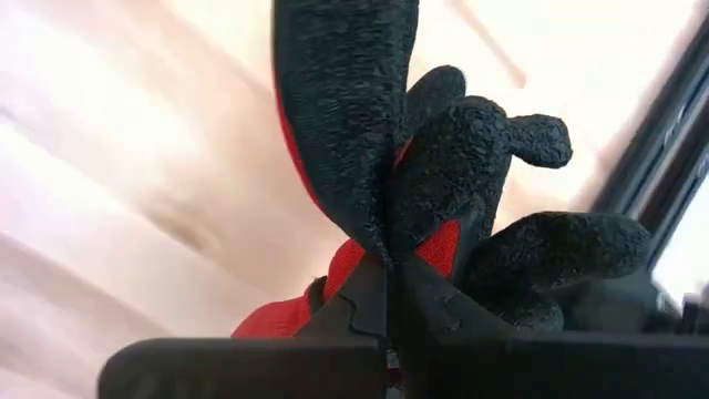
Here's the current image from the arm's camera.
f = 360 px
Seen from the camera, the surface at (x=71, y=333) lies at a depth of 17.9 cm.
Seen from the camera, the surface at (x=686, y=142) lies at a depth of 31.4 cm.
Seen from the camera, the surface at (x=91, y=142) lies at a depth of 17.4 cm.
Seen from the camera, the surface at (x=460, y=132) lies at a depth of 7.7 cm.
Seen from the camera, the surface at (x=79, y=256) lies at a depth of 17.7 cm.
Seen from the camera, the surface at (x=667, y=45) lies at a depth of 31.3 cm.
